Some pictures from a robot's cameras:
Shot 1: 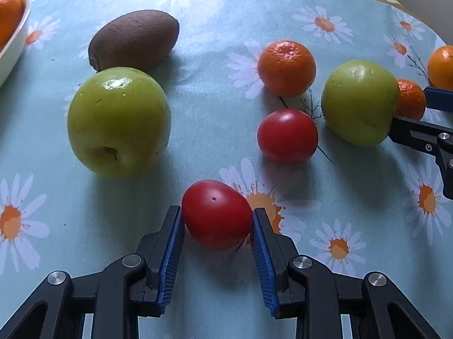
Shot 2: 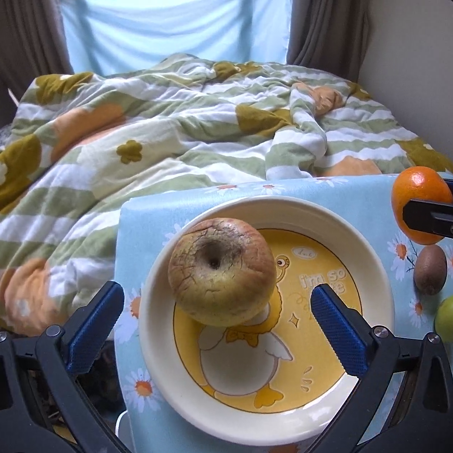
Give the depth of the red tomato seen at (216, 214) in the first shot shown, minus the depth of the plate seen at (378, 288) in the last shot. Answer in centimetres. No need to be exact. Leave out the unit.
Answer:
-4
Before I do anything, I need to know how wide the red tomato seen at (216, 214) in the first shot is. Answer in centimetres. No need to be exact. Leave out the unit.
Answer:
3
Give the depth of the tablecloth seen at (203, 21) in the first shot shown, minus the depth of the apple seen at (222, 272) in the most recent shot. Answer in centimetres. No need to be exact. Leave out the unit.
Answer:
7
